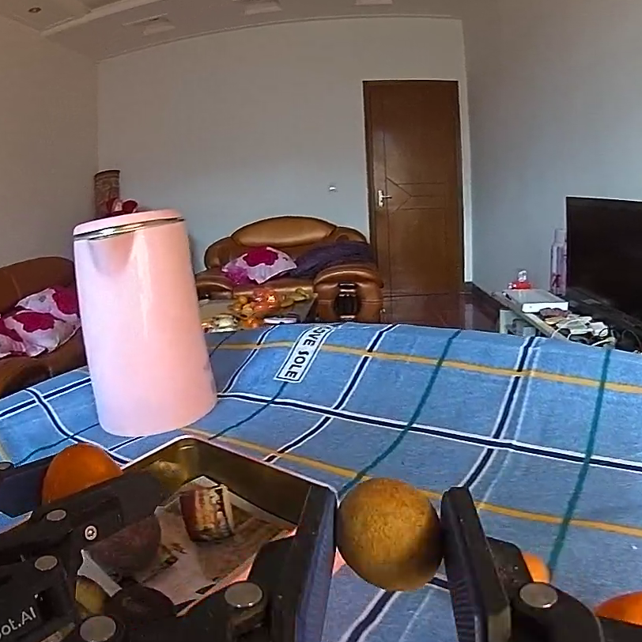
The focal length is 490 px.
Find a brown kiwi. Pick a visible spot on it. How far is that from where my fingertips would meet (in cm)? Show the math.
Where the fingertips would meet: pixel (388, 510), depth ≈ 12.9 cm
Brown kiwi: pixel (389, 534), depth ≈ 10.5 cm
Forward = object depth − fingertip depth = 10.5 − 12.9 = -2.4 cm
Right of the fingertips ≈ 0.0 cm
Down from the fingertips ≈ -0.1 cm
Straight-line distance = √(forward² + right² + down²) = √((-2.4)² + 0.0² + (-0.1)²) = 2.4 cm
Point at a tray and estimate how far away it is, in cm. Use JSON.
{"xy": [253, 465], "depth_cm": 30.6}
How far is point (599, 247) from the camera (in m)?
1.77
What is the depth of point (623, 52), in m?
1.53
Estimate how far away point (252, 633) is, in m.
0.07
